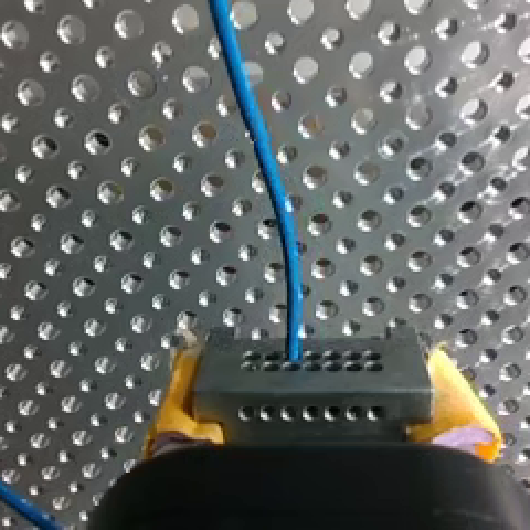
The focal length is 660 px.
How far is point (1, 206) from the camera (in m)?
0.262
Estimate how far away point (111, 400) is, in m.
0.309
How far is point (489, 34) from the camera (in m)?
0.235
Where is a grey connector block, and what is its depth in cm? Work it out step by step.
Location: (345, 396)
Edge pixels: (195, 387), (429, 384)
Span in the image = √((429 − 195)² + (387 − 384)²) = 234 px
Actual span ≈ 4.1 cm
Depth = focal length × actual span ÷ span in the image = 660 × 4.1 ÷ 234 = 11.6 cm
